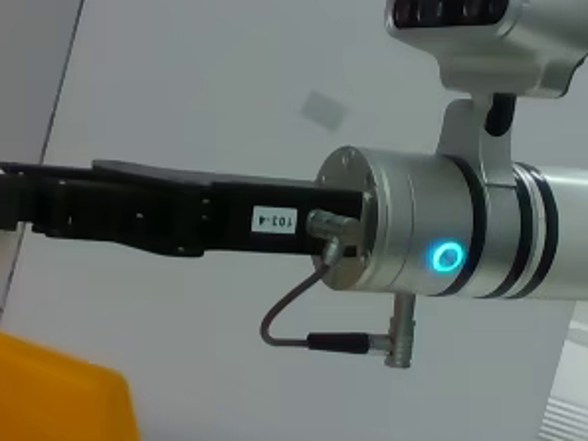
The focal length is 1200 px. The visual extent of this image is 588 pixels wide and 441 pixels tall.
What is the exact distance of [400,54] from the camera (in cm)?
84.6

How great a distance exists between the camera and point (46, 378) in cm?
49.0

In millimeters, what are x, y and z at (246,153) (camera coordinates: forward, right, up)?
(865, -34, 49)

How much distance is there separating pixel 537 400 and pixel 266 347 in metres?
0.191

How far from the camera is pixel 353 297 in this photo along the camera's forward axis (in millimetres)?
851

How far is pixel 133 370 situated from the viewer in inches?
34.59

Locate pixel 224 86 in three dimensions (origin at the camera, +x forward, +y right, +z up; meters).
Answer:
(0.869, -0.050, 0.098)

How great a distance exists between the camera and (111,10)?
88.5cm

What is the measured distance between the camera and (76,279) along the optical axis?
887 mm

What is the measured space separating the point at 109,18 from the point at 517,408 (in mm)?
404

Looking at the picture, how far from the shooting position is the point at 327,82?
0.855 m

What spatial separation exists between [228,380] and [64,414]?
15.09 inches

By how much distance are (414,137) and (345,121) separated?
1.98 inches

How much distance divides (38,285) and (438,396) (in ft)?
0.996

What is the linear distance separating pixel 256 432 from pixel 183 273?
125 millimetres

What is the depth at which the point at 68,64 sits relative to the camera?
0.889 metres

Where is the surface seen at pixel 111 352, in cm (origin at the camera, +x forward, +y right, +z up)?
(88.2, -13.3, -9.7)

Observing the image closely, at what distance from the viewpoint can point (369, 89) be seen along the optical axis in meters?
0.850
